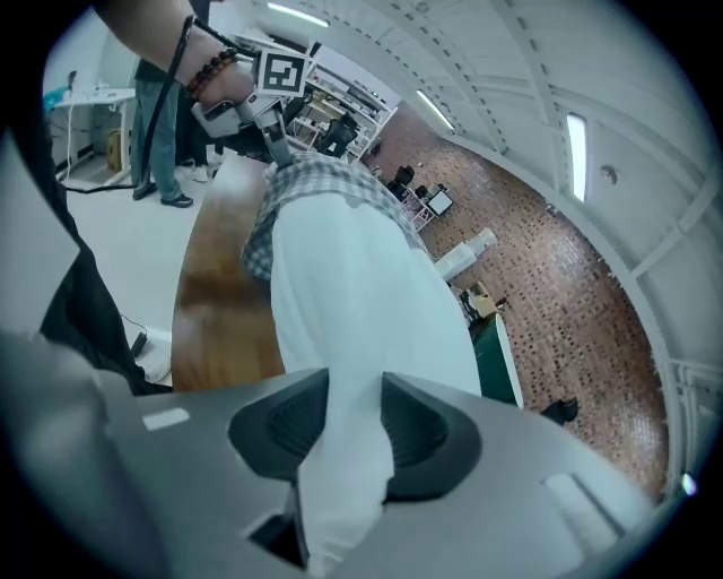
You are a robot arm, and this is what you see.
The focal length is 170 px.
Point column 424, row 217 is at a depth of 3.48 metres.
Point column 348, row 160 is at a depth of 3.50 metres.
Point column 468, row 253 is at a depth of 2.45 metres.
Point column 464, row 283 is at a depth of 2.77 metres.
